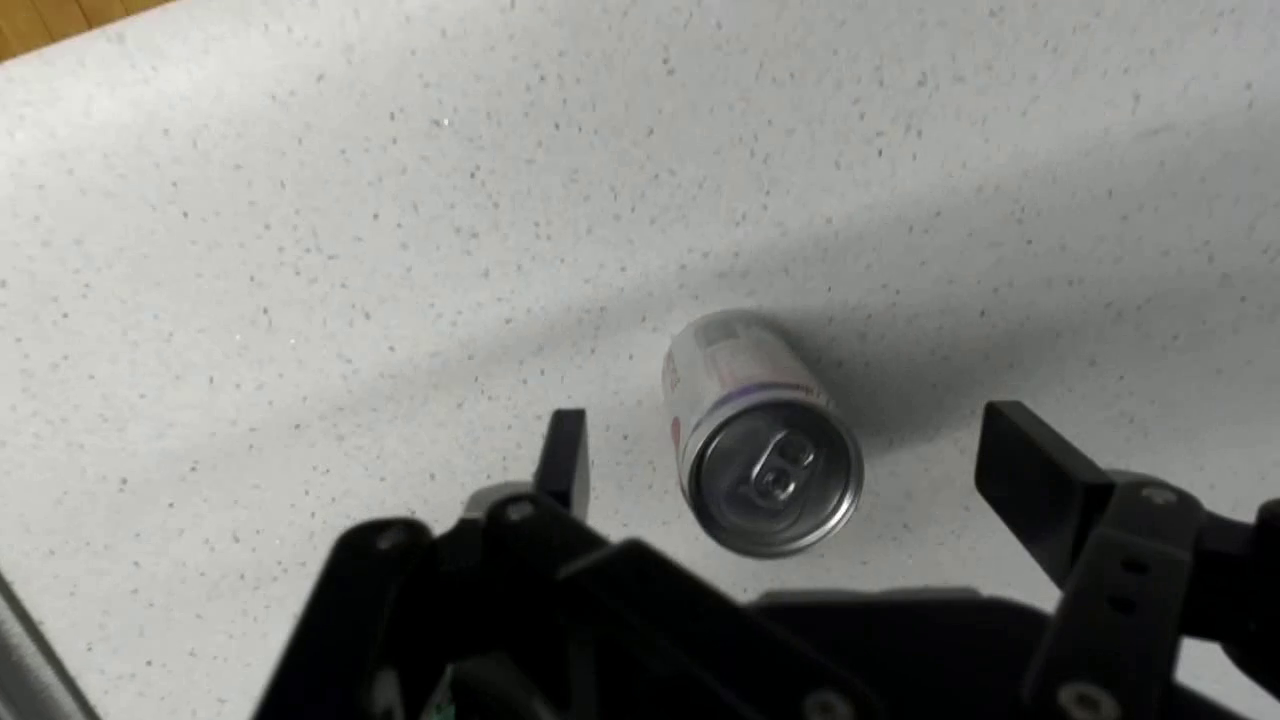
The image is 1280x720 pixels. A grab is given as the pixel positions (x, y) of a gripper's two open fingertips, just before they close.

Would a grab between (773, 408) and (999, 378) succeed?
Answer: No

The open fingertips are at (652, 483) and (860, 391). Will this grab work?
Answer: Yes

